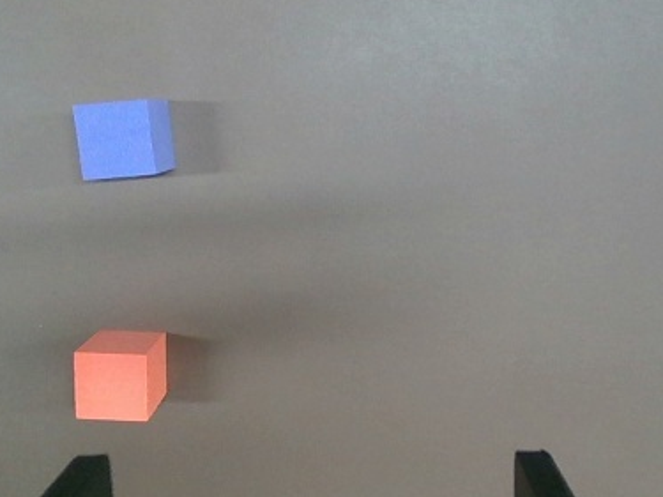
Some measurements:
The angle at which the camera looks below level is 78 deg.
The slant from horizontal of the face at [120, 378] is 3 deg.
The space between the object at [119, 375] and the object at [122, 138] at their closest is 5.5 inches.
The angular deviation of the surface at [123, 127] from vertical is 89 deg.
